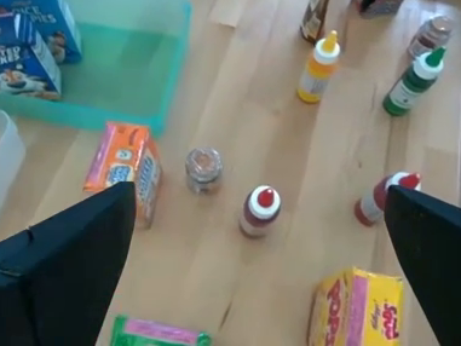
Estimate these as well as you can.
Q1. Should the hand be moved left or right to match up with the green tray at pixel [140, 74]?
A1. left

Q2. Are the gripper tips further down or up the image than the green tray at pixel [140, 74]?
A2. down

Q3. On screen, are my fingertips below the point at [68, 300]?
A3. no

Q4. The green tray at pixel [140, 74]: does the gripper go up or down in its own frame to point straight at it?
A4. down

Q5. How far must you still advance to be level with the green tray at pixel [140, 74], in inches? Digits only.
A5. 16.9

